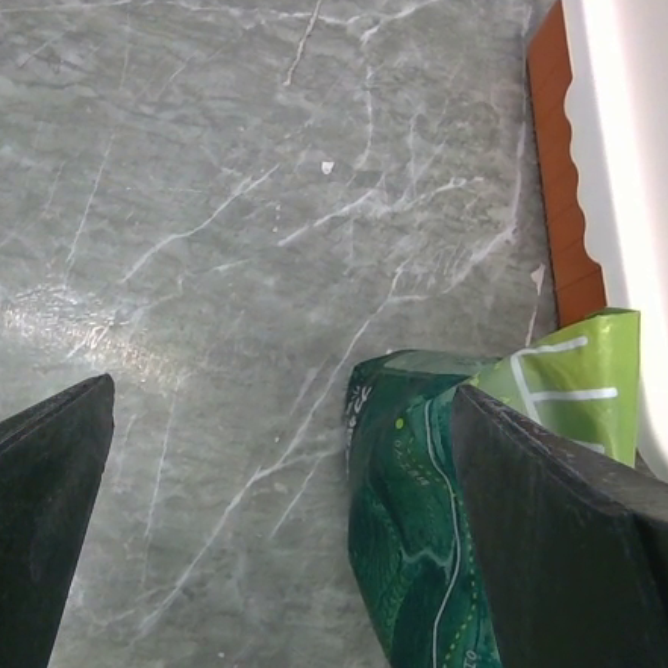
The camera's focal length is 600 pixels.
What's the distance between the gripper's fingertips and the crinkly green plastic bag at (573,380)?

Roughly 0.116 metres.

